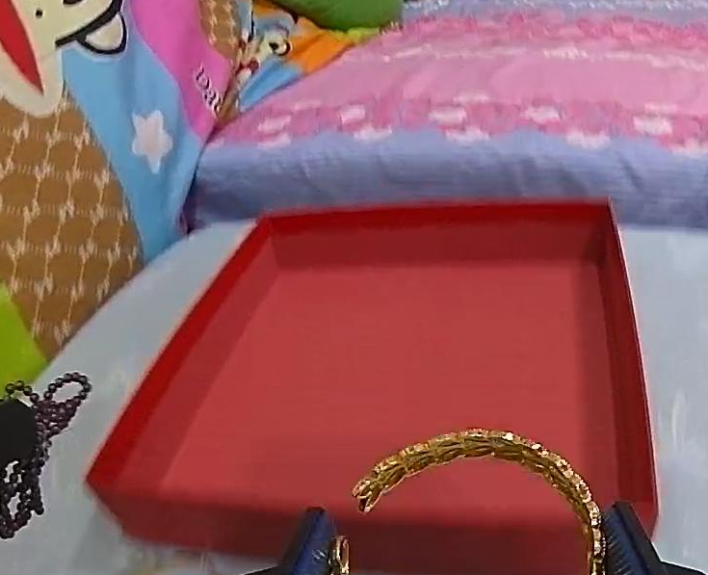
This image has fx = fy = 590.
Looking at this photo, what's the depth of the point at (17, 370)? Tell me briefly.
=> The point at (17, 370) sits about 16.1 inches away.
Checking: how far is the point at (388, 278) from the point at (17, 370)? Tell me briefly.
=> Roughly 11.6 inches.
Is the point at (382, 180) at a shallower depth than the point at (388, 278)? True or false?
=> false
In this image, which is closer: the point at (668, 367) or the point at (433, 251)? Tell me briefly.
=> The point at (668, 367), it seems.
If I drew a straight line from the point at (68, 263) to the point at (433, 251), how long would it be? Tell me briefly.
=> They're about 11.5 inches apart.
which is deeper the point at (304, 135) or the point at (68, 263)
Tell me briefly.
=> It's the point at (304, 135).
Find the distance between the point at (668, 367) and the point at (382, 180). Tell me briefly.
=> Somewhere around 12.1 inches.
